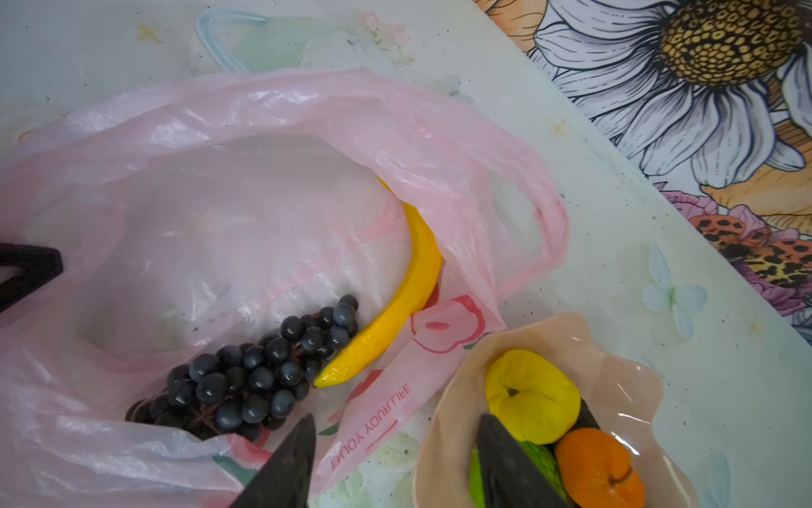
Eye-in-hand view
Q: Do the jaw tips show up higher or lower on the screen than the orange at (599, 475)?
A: Higher
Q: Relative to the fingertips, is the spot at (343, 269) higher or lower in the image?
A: Higher
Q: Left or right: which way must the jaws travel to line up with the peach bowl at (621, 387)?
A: Right
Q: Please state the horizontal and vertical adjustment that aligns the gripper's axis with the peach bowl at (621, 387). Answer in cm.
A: Right: 21.2 cm, down: 12.4 cm
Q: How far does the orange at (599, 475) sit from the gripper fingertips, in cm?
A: 19.9 cm
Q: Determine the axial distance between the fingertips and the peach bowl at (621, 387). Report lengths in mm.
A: 128 mm
